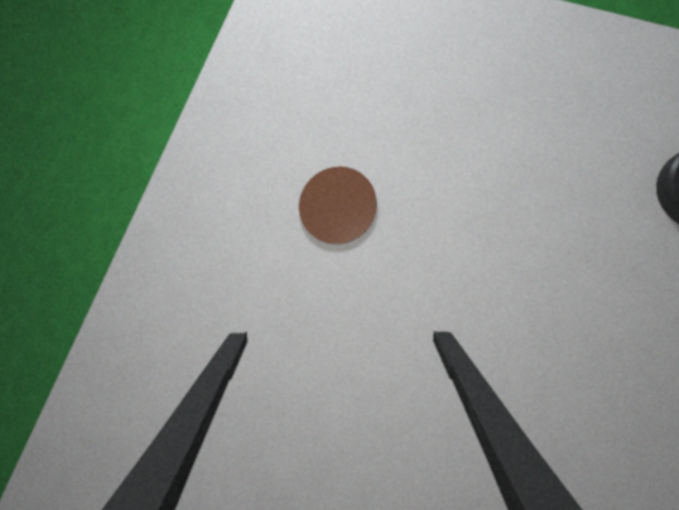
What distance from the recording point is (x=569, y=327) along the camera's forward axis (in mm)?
361

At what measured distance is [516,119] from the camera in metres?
0.401

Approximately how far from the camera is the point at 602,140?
38.2cm

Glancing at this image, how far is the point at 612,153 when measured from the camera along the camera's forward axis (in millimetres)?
379

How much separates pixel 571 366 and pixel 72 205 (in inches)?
66.21

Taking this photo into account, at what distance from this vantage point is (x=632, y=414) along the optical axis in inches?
13.39

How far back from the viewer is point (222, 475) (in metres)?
0.396

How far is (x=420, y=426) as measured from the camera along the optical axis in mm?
370

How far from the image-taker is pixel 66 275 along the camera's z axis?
4.458 ft

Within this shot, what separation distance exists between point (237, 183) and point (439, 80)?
0.270 meters

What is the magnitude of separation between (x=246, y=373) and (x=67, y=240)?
53.99 inches

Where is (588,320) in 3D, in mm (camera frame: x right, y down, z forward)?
(254, 67, 359)

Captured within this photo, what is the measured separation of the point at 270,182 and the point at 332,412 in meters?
0.279

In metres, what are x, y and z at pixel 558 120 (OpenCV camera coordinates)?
(0.239, -0.146, 0.393)

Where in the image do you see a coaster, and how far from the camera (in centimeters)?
(337, 205), 41.6 centimeters

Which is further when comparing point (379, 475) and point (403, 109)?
point (403, 109)

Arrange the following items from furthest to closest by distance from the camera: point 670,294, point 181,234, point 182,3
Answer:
1. point 182,3
2. point 181,234
3. point 670,294
